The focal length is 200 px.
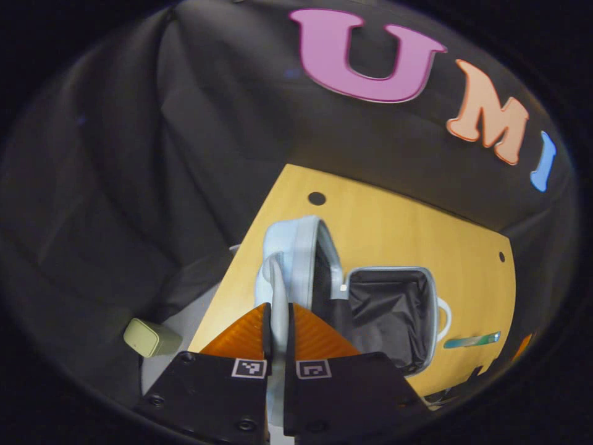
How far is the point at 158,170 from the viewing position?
0.594m

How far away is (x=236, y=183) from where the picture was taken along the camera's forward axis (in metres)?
0.770

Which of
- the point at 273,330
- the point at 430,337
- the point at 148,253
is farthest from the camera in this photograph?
the point at 148,253

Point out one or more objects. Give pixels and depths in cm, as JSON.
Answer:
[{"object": "suitcase", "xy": [382, 309], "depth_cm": 37.5}]

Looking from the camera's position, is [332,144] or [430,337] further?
[332,144]

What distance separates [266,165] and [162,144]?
41.5 cm

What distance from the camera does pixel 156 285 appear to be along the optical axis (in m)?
0.743

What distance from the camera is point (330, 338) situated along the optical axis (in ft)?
0.293

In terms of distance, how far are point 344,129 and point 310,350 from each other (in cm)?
52.3

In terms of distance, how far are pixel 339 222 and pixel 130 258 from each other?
793 mm

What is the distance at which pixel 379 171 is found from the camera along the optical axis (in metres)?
0.544

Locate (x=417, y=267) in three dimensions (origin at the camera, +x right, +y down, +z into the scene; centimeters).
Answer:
(27.0, 11.1, 37.0)

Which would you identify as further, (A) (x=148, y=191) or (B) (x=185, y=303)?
(B) (x=185, y=303)

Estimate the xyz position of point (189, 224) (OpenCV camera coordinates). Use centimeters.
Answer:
(-50.4, 0.6, 83.5)

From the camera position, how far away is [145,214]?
608 mm

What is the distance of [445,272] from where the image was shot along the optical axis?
43.8cm

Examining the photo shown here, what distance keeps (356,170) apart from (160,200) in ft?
2.418

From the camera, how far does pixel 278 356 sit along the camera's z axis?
84 millimetres
